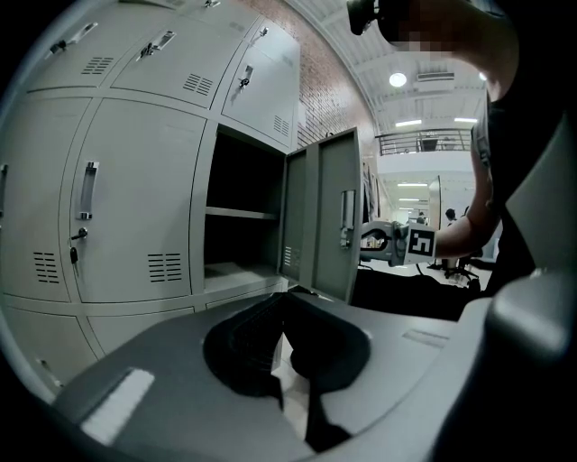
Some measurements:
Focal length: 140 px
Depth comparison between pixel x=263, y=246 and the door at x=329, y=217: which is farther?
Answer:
Pixel x=263, y=246.
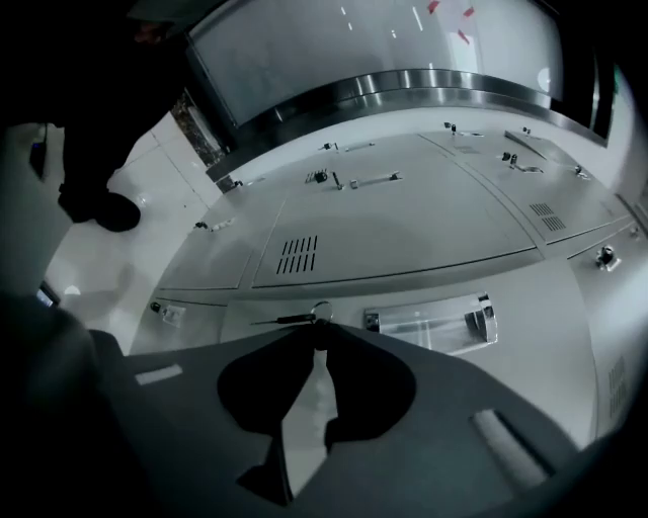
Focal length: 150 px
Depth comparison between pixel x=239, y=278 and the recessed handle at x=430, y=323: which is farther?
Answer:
Pixel x=239, y=278.
